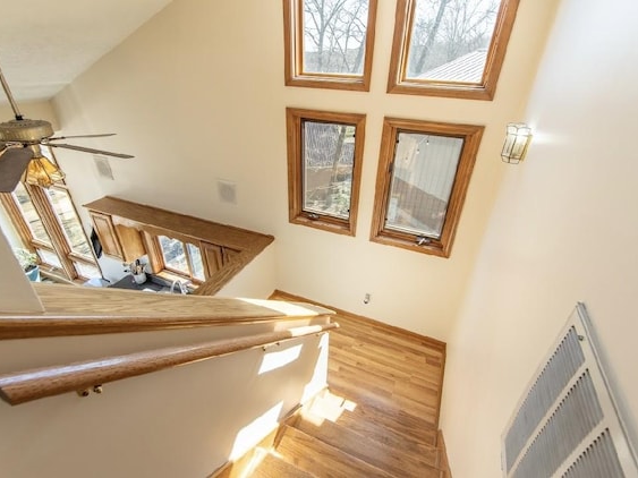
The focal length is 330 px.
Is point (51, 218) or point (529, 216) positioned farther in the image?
point (51, 218)

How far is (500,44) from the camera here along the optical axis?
7.66 ft

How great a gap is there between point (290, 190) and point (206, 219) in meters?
1.42

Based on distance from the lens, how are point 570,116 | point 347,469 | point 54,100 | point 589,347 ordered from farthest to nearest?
point 54,100, point 347,469, point 570,116, point 589,347

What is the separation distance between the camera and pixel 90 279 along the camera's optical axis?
6093 mm

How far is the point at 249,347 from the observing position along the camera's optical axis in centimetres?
129

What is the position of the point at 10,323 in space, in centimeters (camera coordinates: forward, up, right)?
(49, -13, -46)

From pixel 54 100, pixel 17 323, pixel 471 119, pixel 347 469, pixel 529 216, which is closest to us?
pixel 17 323

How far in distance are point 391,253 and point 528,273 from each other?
1986 millimetres

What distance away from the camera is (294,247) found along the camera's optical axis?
3997 millimetres

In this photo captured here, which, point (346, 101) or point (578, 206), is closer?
point (578, 206)

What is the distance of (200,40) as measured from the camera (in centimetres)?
317

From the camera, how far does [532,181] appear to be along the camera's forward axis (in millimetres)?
1769

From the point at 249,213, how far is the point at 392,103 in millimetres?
2072

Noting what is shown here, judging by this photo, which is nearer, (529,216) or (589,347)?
(589,347)

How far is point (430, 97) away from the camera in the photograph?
105 inches

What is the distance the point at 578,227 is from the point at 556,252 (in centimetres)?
16

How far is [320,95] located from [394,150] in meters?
0.85

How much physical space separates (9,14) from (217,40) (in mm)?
1488

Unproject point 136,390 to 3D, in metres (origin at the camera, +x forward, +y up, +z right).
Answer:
(0.86, -0.40, -0.48)

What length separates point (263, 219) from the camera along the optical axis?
3966mm

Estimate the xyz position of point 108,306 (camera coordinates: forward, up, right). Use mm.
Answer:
(734, -151, -470)

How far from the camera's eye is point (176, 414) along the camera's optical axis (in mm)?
1067
